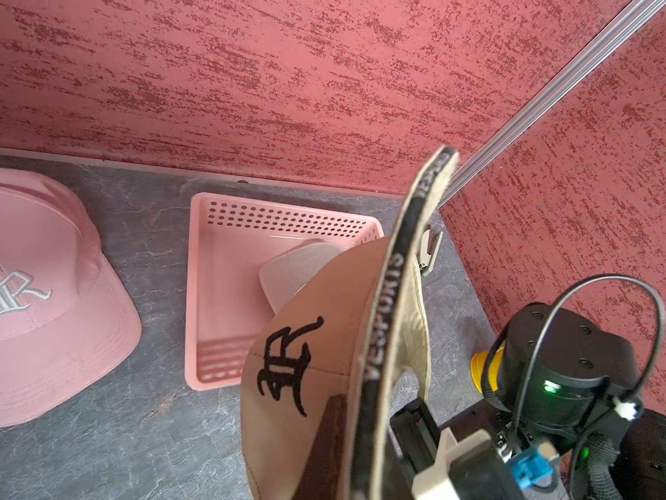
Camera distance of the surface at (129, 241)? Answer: Approximately 43.4 cm
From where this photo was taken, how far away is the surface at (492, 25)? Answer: Approximately 45.5 cm
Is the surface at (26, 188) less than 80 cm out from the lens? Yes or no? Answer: Yes
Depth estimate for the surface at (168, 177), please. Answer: Approximately 51.1 cm
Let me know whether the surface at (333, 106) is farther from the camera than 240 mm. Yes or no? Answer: Yes
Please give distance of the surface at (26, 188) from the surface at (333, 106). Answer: Approximately 42.7 cm
